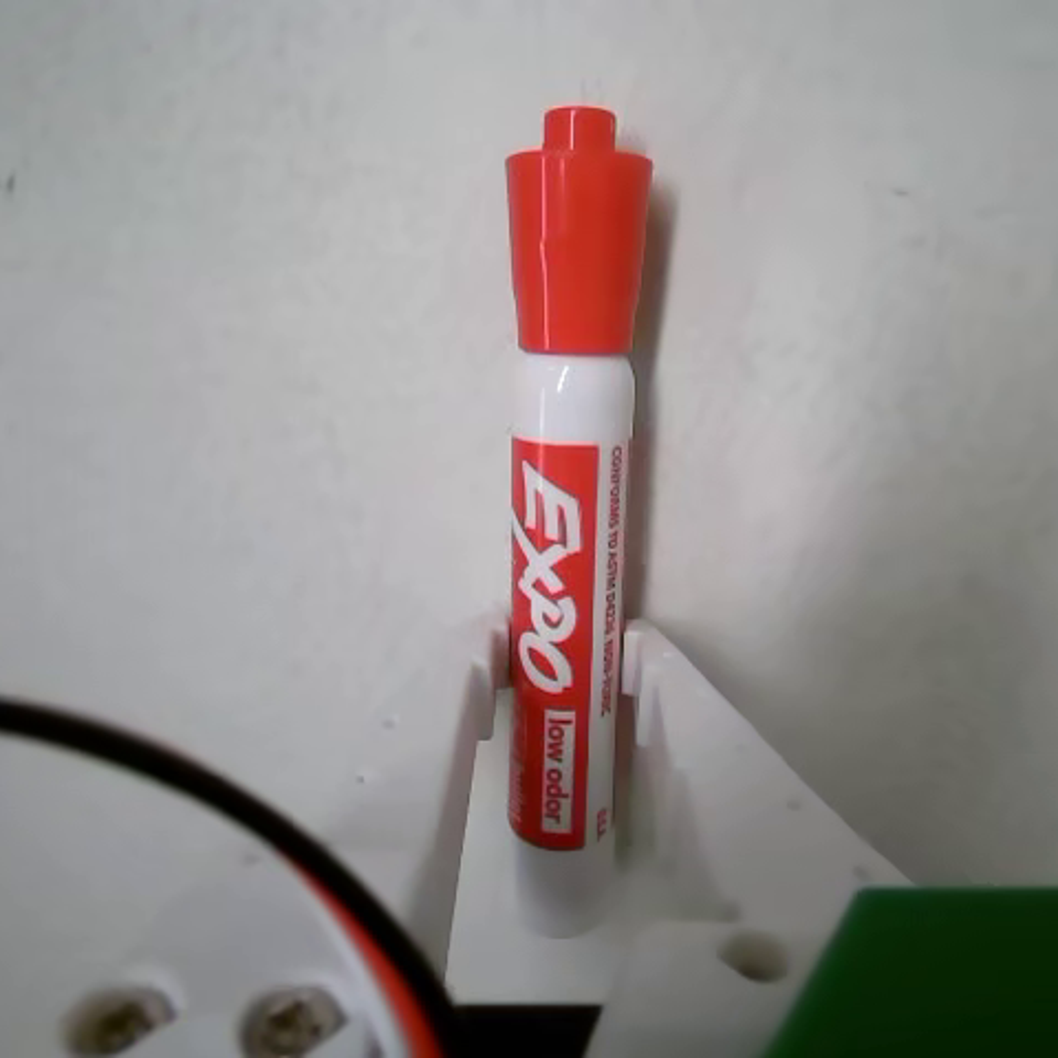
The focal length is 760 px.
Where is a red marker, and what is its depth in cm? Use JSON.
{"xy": [578, 192], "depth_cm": 10.9}
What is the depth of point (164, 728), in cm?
17.0
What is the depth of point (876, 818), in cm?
15.3
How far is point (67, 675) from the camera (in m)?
0.17
